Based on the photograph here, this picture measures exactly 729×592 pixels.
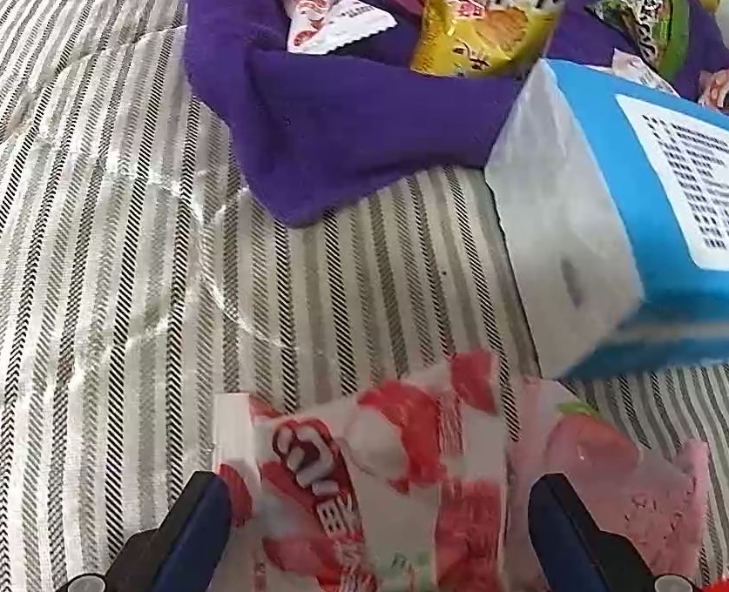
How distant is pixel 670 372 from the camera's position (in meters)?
0.17

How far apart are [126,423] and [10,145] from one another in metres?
0.12

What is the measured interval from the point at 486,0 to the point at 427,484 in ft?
0.51

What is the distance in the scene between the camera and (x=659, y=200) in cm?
12.6

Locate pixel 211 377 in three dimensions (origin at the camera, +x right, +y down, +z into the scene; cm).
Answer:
(-4.1, 2.1, 13.7)

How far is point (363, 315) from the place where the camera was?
6.18 inches

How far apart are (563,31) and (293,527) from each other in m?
0.30

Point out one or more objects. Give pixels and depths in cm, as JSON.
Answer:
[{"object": "white-and-red lychee snack packet", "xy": [380, 506], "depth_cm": 11.2}, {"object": "pink packet", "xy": [614, 479], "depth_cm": 12.5}, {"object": "purple towel", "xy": [320, 113], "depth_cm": 15.3}, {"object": "blue tissue pack", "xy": [677, 225], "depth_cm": 12.3}]

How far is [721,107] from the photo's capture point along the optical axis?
0.23 metres

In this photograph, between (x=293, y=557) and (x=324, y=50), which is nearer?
(x=293, y=557)

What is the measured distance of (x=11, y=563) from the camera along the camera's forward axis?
9.9 cm

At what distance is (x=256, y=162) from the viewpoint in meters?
0.15

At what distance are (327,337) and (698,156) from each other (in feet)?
0.43

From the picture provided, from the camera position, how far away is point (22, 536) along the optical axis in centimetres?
10.3

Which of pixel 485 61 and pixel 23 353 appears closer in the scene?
pixel 23 353

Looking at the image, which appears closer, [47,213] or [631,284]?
[631,284]

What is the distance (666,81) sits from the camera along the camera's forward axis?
284 millimetres

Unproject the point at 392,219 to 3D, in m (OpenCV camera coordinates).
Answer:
(0.009, -0.025, 0.177)
